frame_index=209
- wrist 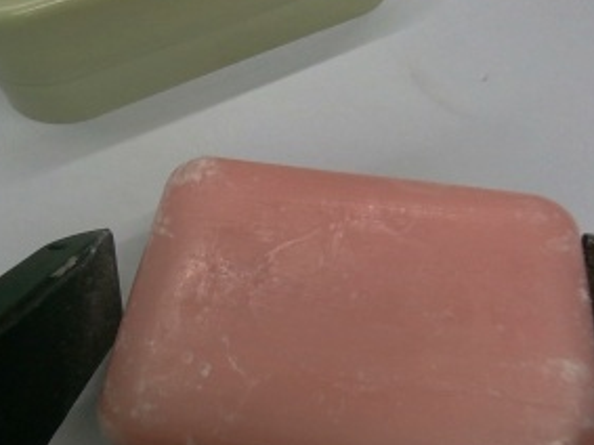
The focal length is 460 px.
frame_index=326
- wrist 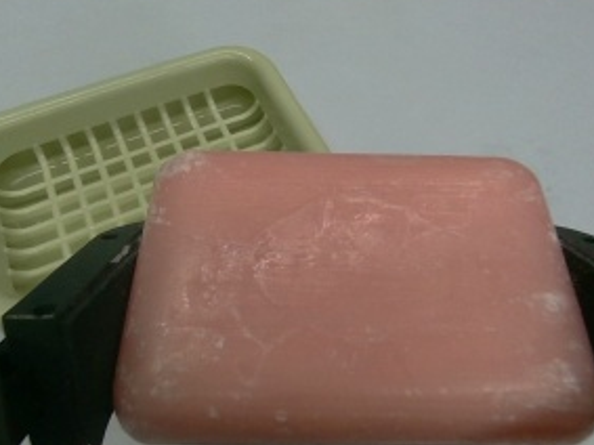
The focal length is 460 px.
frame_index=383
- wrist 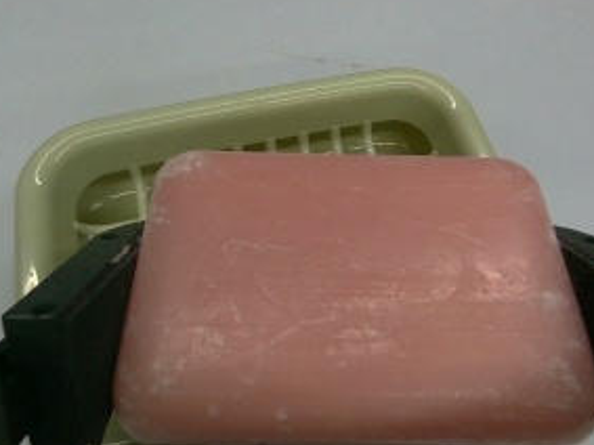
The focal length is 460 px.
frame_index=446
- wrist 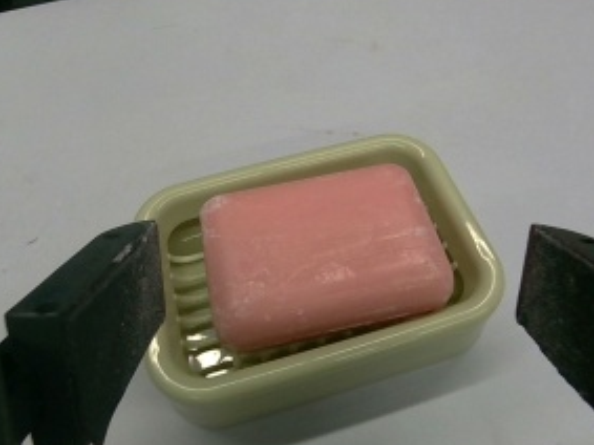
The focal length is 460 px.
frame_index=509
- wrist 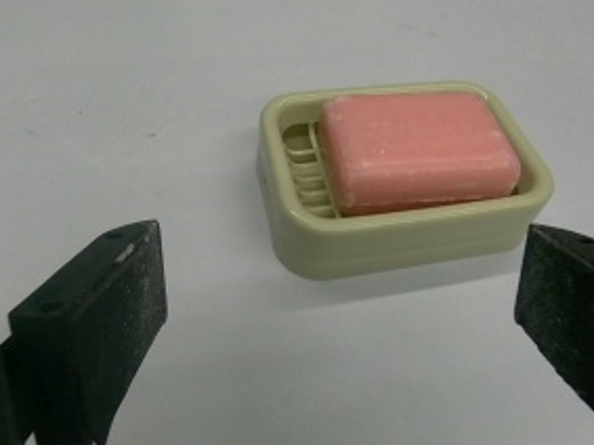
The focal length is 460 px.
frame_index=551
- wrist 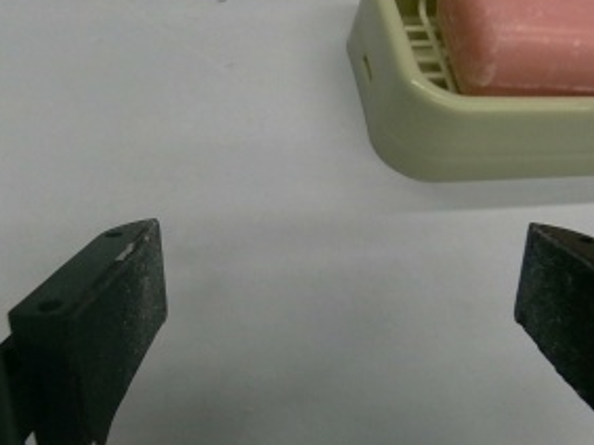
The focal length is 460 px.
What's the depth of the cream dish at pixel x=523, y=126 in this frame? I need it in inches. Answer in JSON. {"result_in": 5.5}
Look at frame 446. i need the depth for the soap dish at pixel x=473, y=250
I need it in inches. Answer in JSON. {"result_in": 6.2}
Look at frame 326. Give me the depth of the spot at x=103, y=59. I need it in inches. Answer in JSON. {"result_in": 8.8}
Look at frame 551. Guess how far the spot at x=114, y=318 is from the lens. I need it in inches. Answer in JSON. {"result_in": 3.0}
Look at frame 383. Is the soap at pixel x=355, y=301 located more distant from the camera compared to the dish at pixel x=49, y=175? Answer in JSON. {"result": false}
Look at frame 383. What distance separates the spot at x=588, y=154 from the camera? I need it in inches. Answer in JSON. {"result_in": 6.3}
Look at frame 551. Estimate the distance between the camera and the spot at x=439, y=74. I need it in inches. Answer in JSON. {"result_in": 6.4}
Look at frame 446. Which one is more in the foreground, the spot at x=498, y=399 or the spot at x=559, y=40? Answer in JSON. {"result": "spot at x=498, y=399"}
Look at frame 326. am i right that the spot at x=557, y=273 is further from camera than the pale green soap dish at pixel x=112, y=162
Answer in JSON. {"result": false}
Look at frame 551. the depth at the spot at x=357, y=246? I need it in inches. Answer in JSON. {"result_in": 5.6}
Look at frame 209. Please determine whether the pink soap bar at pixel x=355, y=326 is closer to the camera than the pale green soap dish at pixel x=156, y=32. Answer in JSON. {"result": true}
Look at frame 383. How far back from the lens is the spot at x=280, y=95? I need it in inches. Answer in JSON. {"result_in": 4.9}
